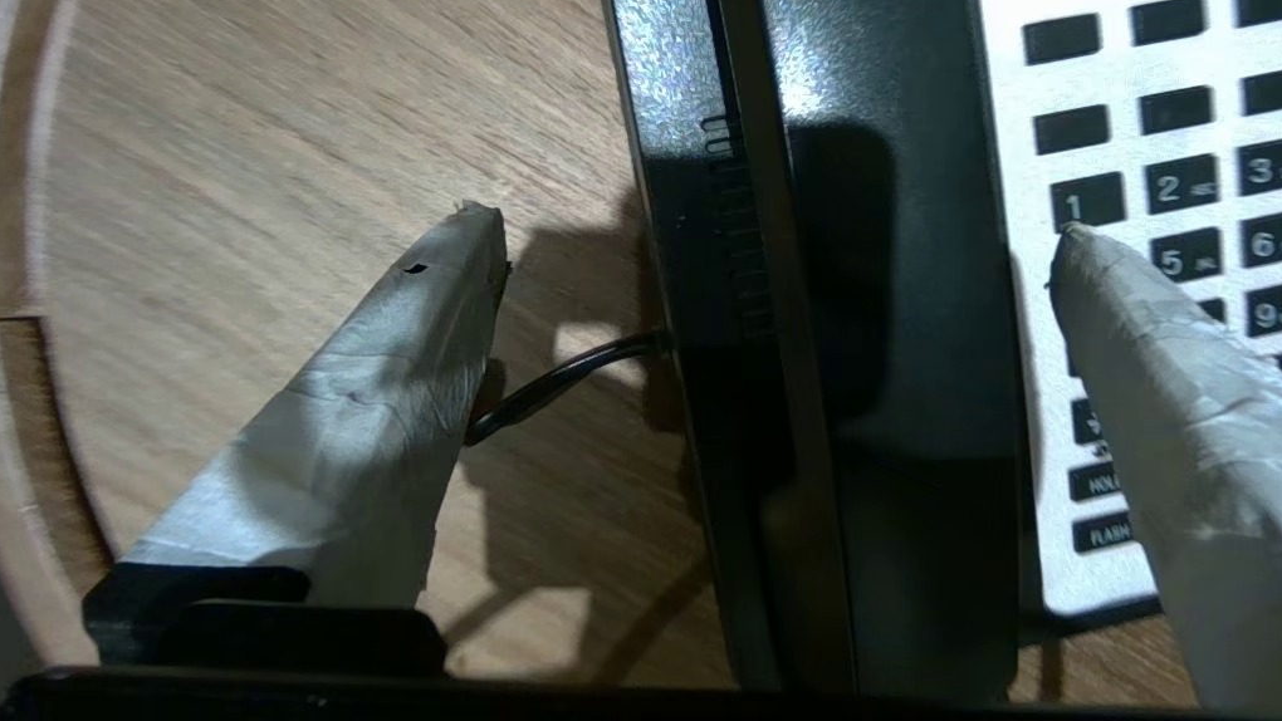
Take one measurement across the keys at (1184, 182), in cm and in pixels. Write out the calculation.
Real size ≈ 1.4 cm
Edges: (1147, 191), (1216, 176)
Apparent size = sqrt((1216 - 1147)^2 + (191 - 176)^2) = 71 px
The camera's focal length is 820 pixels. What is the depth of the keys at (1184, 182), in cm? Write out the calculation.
Distance from the camera = focal length * real size / apparent size = 820 * 1.4 / 71 = 16.2 cm
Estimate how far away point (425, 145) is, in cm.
19.4
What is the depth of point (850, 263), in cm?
13.5
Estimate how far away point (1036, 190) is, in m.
0.15
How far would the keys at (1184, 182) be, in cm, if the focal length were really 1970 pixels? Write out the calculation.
Distance from the camera = focal length * real size / apparent size = 1970 * 1.4 / 71 = 38.8 cm
